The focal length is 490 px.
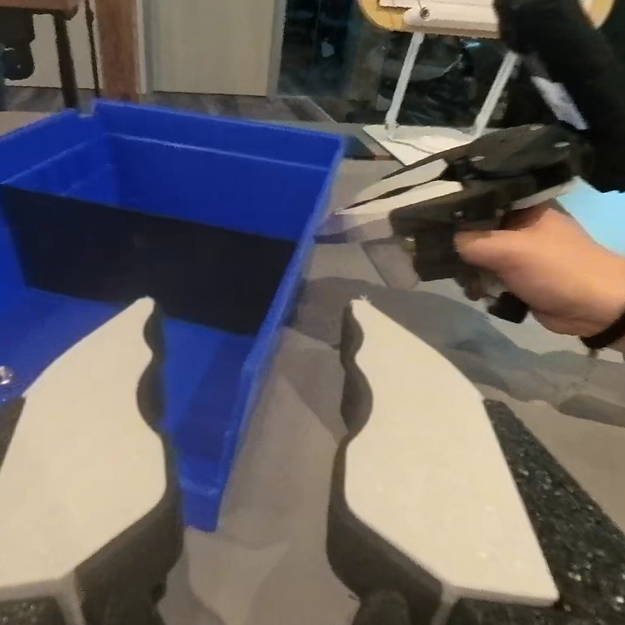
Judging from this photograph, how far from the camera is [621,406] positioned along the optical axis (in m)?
0.334

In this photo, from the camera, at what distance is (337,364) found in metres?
0.322

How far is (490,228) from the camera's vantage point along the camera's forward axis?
0.981 ft

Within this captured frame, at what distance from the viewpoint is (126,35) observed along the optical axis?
2293 millimetres

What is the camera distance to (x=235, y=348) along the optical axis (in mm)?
306

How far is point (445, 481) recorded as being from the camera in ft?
0.255

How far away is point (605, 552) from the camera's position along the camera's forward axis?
0.070 meters

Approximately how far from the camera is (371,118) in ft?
11.573

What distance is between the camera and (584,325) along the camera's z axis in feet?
1.005
